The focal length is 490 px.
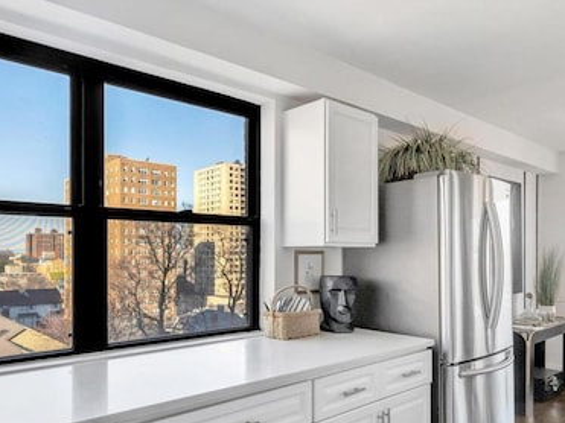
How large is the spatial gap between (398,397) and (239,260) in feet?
3.52

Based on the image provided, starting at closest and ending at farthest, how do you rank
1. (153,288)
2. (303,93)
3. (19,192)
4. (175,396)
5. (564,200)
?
1. (175,396)
2. (19,192)
3. (153,288)
4. (303,93)
5. (564,200)

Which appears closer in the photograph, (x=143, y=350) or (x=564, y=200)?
(x=143, y=350)

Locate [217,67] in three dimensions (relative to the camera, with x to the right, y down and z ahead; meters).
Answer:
(-0.32, -0.69, 2.40)

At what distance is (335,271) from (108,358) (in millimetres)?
1539

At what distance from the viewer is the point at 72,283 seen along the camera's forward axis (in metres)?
2.03

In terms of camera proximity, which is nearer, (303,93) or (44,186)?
(44,186)

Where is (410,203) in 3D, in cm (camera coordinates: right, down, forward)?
(69, -4, 280)

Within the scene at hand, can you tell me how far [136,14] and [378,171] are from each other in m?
1.66

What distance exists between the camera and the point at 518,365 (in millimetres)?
4154

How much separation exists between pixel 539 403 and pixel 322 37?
3.76 meters

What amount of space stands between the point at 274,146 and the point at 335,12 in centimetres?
75

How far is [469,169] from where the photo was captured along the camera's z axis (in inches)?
128

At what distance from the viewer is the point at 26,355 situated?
6.06 ft

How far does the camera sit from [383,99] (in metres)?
3.22

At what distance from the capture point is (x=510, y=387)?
9.75ft

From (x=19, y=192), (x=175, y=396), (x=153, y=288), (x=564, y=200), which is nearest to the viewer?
(x=175, y=396)

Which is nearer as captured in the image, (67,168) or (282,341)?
(67,168)

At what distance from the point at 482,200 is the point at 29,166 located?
7.53 feet

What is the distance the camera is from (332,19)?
243 centimetres

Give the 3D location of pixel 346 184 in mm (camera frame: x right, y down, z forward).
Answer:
(331, -135, 2691)

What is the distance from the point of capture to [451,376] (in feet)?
8.38

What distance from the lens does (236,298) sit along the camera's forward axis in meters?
2.70
